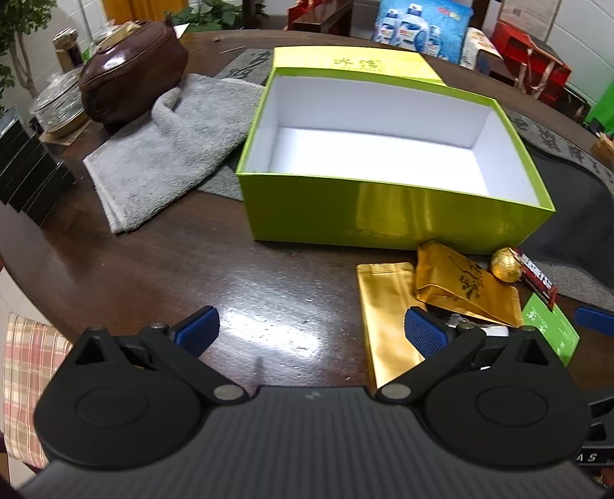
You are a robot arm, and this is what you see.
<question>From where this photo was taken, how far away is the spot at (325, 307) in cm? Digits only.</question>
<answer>24.7</answer>
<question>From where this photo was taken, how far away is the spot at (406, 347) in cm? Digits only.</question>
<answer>20.5</answer>
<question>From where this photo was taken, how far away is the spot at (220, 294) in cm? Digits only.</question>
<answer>25.0</answer>
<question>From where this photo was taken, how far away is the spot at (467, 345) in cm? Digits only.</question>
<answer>7.8</answer>
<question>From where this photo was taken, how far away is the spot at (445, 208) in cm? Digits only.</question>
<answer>21.4</answer>
